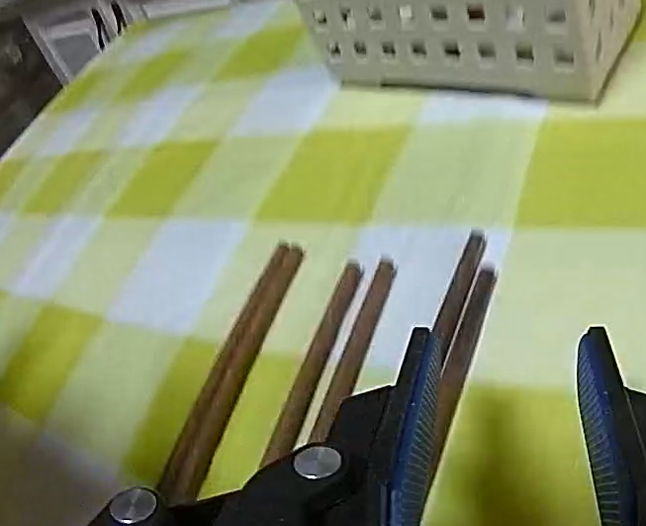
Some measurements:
Question: camera distance: pixel (516, 206) less than pixel (513, 461)? Yes or no?
Answer: no

Question: Let me check the distance from pixel (513, 461) to pixel (324, 84). (Unit: inches) Roughly is fine. Tell me briefly.
Answer: Approximately 9 inches.

Question: Please report the distance between the lens and pixel (491, 71). (Unit: inches) Roughly is fine. Tell me briefly.
Answer: About 9 inches.

Question: Quick one: pixel (517, 326) nearer the lens than pixel (613, 154)? Yes or no?
Answer: yes

Question: Depth estimate for pixel (493, 387), please. (Unit: inches) Roughly is fine. Tell me briefly.
Answer: Close to 6 inches.

